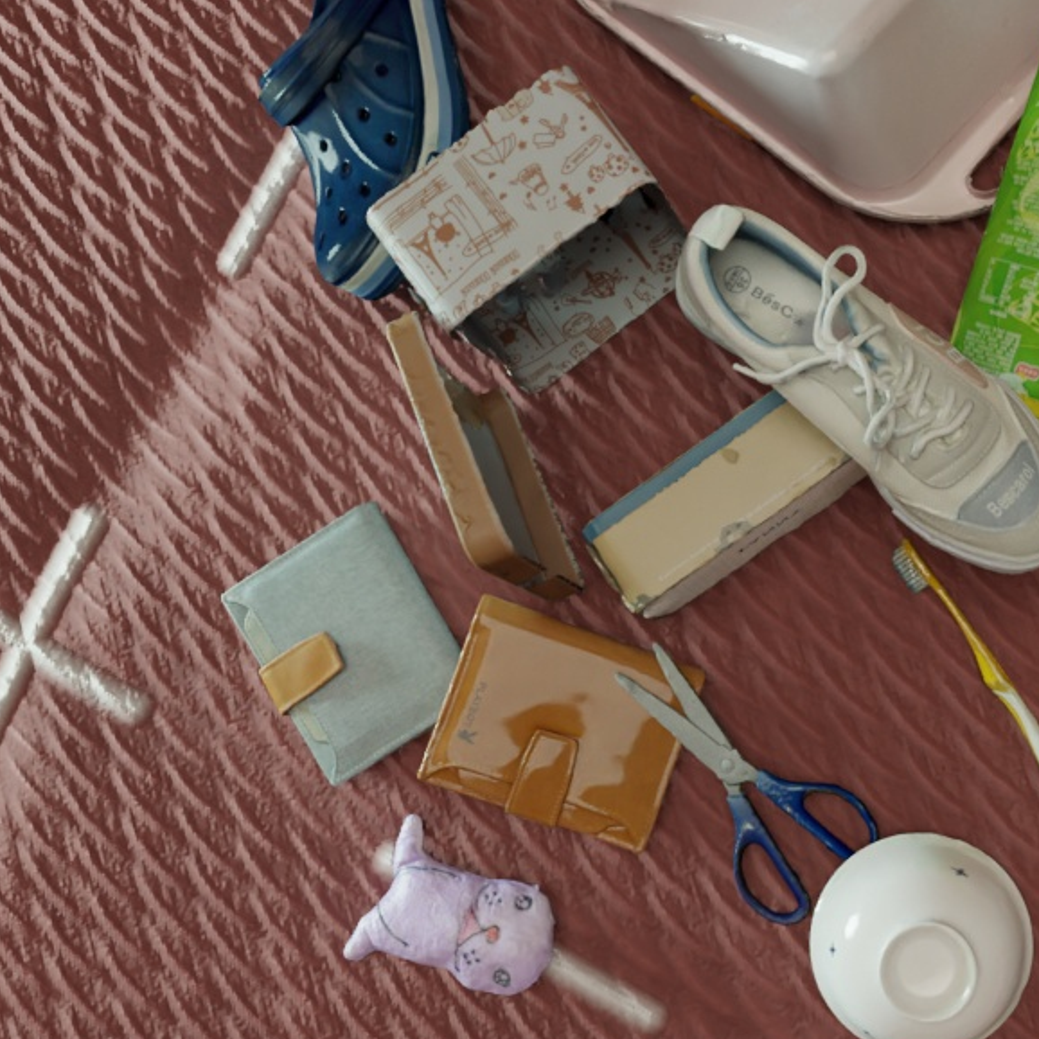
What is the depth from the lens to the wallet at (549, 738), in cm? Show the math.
Edge pixels: (447, 691), (673, 771)
True size parallel to the image plane ≈ 13.1 cm
Apparent size = sqrt((673 - 447)^2 + (771 - 691)^2) = 240 px
Focal length ≈ 1650 px
Distance = focal length * true size / apparent size = 1650 * 13.1 / 240 = 90.1 cm
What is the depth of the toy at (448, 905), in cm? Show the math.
Edge pixels: (386, 888), (550, 964)
True size parallel to the image plane ≈ 9.9 cm
Apparent size = sqrt((550 - 386)^2 + (964 - 888)^2) = 181 px
Distance = focal length * true size / apparent size = 1650 * 9.9 / 181 = 90.2 cm
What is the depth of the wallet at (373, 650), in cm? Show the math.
Edge pixels: (294, 545), (415, 738)
True size parallel to the image plane ≈ 12.8 cm
Apparent size = sqrt((415 - 294)^2 + (738 - 545)^2) = 228 px
Distance = focal length * true size / apparent size = 1650 * 12.8 / 228 = 92.6 cm
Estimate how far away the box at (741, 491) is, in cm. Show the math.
Edge pixels: (609, 581), (822, 433)
True size parallel to the image plane ≈ 14.0 cm
Apparent size = sqrt((822 - 609)^2 + (581 - 433)^2) = 259 px
Distance = focal length * true size / apparent size = 1650 * 14.0 / 259 = 89.2 cm
